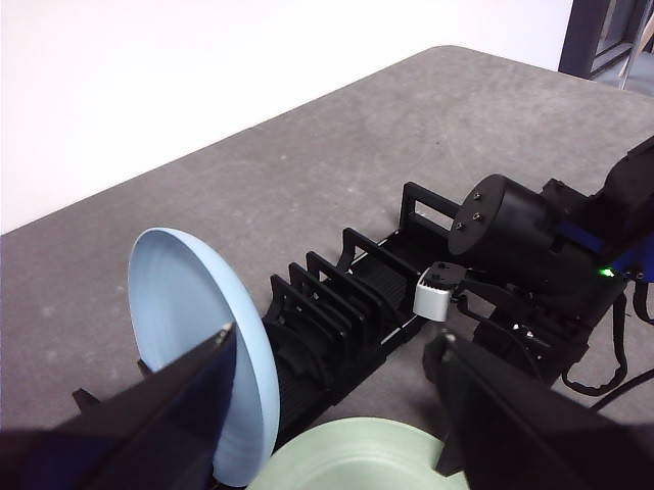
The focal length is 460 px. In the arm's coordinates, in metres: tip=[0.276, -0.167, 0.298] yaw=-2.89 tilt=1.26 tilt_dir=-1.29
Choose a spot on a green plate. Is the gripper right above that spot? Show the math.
Green plate: pixel (360, 453)
Going straight down, the gripper lands: below the image
Error right in the image: about -0.004 m
Error up in the image: about 0.112 m
Image right, in the arm's axes = (cos(yaw), sin(yaw)) = (cos(-2.89), sin(-2.89)) = (-0.969, -0.249)
Image up, in the arm's axes = (-sin(yaw), cos(yaw)) = (0.249, -0.969)
Move = error right * image right + error up * image up = -0.004 * (-0.969, -0.249) + 0.112 * (0.249, -0.969) = (0.032, -0.108) m
New position = tip + move = (0.276, -0.167) + (0.032, -0.108) = (0.308, -0.275) m
Length of the move = sqrt(0.032^2 + (-0.108)^2) = 0.113 m
Lined up (within 0.02 m)? 0.113 >= 0.02, so no
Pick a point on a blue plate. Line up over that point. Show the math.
Blue plate: pixel (187, 293)
Going straight down, the gripper lands: below the image
Error right in the image: about -0.137 m
Error up in the image: about 0.191 m
Image right, in the arm's axes = (cos(yaw), sin(yaw)) = (cos(-2.89), sin(-2.89)) = (-0.969, -0.249)
Image up, in the arm's axes = (-sin(yaw), cos(yaw)) = (0.249, -0.969)
Move = error right * image right + error up * image up = -0.137 * (-0.969, -0.249) + 0.191 * (0.249, -0.969) = (0.180, -0.151) m
New position = tip + move = (0.276, -0.167) + (0.180, -0.151) = (0.456, -0.318) m
Length of the move = sqrt(0.180^2 + (-0.151)^2) = 0.235 m
Lined up already (within 0.02 m)? 0.235 >= 0.02, so no
